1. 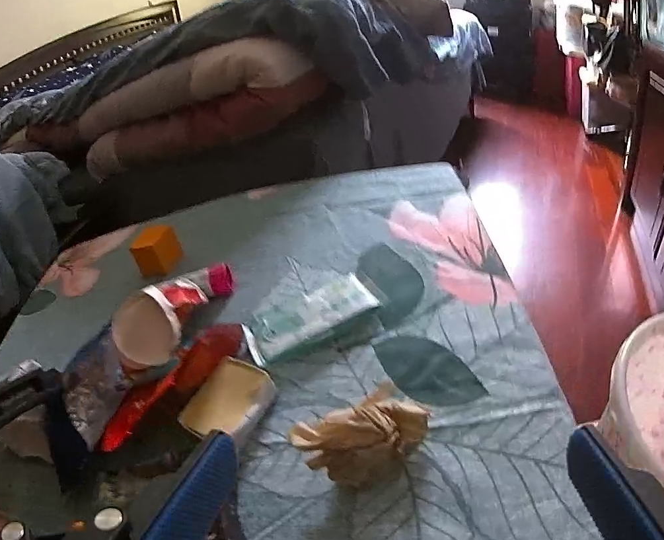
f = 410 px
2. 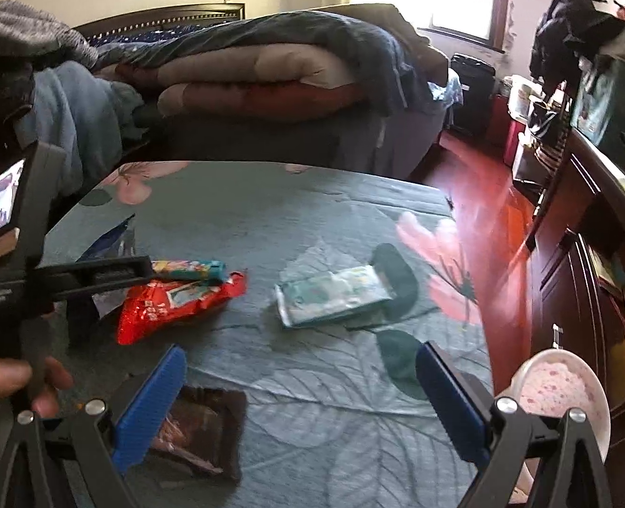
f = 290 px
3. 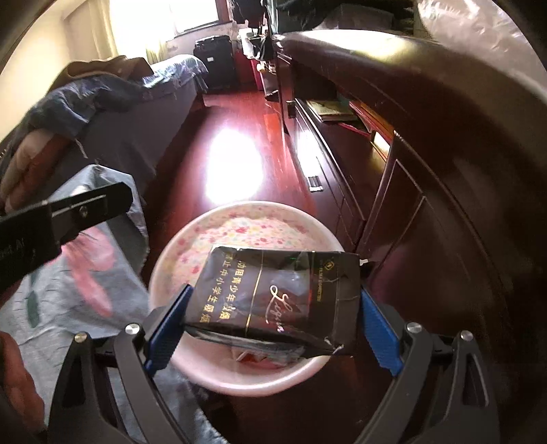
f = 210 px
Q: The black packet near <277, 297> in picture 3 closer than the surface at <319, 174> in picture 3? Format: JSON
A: {"estimate": true}
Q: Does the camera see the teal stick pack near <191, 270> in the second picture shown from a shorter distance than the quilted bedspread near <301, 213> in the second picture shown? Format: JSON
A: {"estimate": true}
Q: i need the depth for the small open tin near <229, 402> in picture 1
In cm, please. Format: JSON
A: {"estimate_cm": 21.5}
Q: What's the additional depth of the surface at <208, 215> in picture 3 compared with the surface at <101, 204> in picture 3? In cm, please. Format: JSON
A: {"estimate_cm": 18.0}
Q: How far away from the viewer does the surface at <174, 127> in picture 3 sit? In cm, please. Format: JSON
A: {"estimate_cm": 107.6}
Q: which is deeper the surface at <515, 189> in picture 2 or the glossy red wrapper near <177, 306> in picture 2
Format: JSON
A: {"estimate": "surface at <515, 189> in picture 2"}
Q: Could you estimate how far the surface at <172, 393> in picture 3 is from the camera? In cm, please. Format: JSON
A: {"estimate_cm": 20.1}
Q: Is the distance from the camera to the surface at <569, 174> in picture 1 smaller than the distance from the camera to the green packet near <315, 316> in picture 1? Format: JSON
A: {"estimate": false}
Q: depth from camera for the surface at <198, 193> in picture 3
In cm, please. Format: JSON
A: {"estimate_cm": 95.5}
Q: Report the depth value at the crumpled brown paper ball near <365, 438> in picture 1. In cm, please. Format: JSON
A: {"estimate_cm": 16.9}
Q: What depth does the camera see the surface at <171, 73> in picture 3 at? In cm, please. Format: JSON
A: {"estimate_cm": 90.0}
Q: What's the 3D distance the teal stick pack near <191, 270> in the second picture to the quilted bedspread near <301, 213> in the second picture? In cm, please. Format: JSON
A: {"estimate_cm": 14.5}
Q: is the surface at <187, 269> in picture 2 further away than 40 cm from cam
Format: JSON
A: {"estimate": false}
